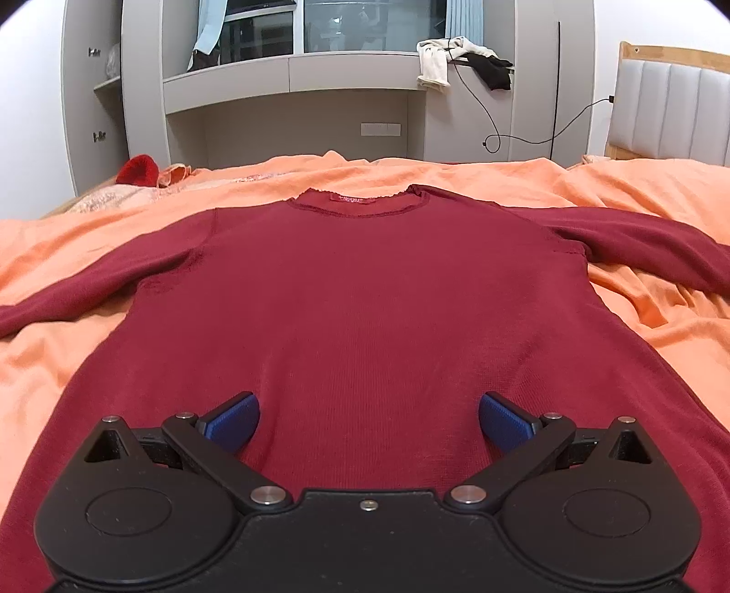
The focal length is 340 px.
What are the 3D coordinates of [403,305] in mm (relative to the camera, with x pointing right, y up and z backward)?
(16, 6, -206)

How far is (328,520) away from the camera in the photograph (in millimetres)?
55

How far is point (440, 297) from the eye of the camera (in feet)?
0.70

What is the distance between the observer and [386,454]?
0.421 feet

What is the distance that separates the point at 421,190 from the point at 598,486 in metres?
0.41

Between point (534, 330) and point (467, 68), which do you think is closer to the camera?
point (534, 330)

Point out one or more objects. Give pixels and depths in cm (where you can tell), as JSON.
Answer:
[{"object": "orange bedspread", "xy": [54, 347]}, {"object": "desk nook", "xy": [292, 113], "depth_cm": 182.8}, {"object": "dark red long-sleeved sweater", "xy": [360, 296], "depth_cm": 21.4}, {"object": "padded headboard", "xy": [671, 113]}]

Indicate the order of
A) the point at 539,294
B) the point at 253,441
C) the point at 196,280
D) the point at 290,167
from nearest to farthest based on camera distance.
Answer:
the point at 253,441, the point at 539,294, the point at 196,280, the point at 290,167

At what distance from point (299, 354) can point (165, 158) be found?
1.91 metres

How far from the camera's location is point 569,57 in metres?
1.23

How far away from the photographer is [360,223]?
329 mm

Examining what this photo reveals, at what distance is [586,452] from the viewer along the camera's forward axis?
8.2 centimetres

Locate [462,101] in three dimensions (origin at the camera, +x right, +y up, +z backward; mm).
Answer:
(432, 1078, -1416)

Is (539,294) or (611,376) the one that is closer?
(611,376)

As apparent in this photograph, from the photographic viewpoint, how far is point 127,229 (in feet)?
1.18

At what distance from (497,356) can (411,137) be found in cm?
197.9

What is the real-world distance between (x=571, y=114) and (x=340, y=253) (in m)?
1.94

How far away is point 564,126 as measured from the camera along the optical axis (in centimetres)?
146.6
